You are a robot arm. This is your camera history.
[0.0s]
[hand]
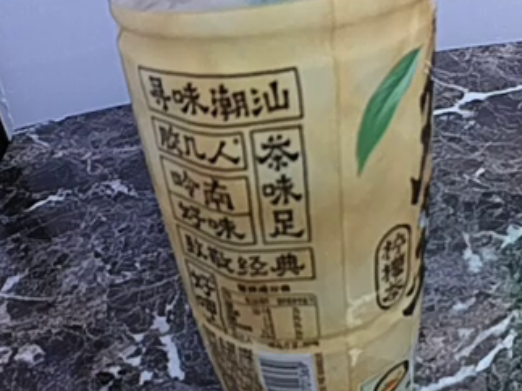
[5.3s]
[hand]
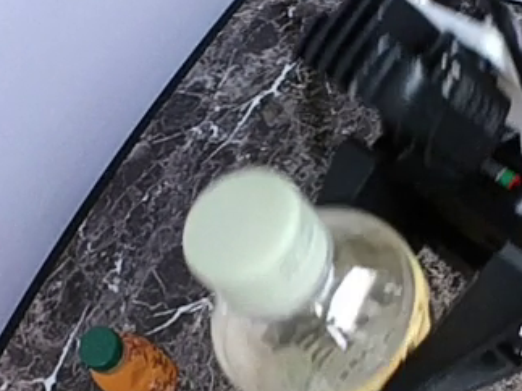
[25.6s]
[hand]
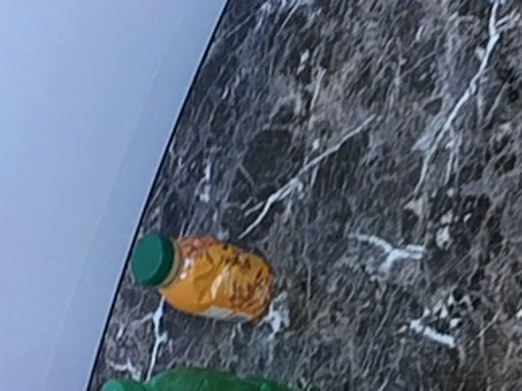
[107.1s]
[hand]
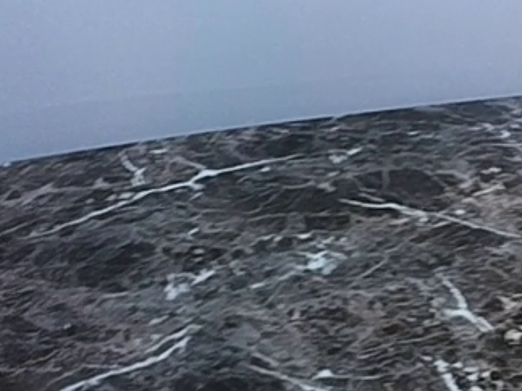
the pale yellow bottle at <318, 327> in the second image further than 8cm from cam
yes
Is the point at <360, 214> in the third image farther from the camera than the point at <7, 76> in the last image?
no
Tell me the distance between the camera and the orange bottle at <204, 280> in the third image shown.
42.5cm
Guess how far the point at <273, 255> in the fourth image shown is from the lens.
43.9cm
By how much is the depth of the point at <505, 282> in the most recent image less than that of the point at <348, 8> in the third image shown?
12.5cm
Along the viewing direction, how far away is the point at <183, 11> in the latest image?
56.8cm
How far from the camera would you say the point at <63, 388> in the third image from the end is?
57.2cm
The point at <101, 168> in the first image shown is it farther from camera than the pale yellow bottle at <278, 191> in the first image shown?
yes
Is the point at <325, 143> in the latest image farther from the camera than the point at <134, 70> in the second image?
no
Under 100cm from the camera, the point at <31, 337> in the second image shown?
yes
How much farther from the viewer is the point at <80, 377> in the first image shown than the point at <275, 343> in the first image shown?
11.1cm
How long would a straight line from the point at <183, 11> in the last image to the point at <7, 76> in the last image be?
19.9cm
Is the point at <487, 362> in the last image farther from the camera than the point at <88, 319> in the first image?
yes
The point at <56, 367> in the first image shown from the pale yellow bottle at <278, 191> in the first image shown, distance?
19.2cm
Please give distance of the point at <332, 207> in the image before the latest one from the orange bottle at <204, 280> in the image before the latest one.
12.5cm
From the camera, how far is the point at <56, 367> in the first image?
23.8cm
